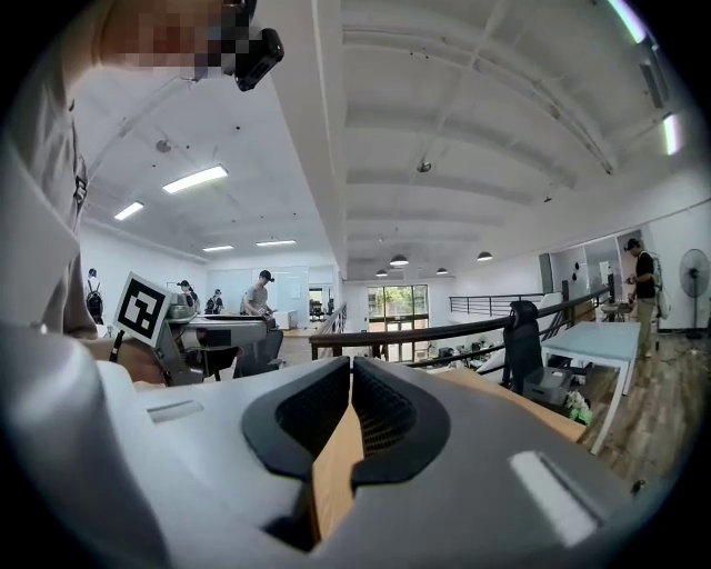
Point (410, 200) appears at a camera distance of 14 ft.
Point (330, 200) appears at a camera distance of 5 ft.
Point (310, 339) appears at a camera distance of 3 ft.
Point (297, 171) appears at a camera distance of 10 ft.
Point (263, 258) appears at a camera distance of 19 ft.
